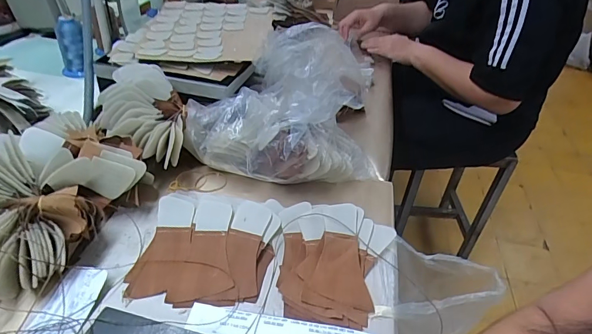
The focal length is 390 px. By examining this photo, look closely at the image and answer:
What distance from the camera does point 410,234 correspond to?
4.758ft

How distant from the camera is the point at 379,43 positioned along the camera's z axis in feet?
3.350

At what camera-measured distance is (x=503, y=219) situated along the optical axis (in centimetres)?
162.1

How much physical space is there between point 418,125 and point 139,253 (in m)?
0.759

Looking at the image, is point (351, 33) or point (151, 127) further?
point (351, 33)

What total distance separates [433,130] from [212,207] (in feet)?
2.224

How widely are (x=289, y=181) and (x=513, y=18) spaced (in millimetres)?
582

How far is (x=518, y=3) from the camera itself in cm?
77.5

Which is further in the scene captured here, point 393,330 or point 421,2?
point 421,2

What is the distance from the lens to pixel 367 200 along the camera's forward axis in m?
0.614

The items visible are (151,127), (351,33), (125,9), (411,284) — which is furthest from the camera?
(351,33)

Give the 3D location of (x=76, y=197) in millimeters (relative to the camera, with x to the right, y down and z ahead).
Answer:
(-255, 35, 453)

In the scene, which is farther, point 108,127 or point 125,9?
point 125,9

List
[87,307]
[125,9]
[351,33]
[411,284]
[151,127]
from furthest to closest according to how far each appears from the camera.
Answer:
[351,33]
[125,9]
[411,284]
[151,127]
[87,307]

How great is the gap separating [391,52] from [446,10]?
6.99 inches

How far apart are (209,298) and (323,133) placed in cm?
29.8

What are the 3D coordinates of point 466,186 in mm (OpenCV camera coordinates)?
(773, 89, 1773)

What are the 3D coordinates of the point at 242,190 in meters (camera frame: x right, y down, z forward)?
(-0.082, 0.036, 0.597)

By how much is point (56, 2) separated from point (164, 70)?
492 millimetres

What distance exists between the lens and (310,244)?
1.619ft

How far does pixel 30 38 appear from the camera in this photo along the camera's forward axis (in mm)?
942

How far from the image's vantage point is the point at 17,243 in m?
0.427

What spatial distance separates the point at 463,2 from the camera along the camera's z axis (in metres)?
0.923
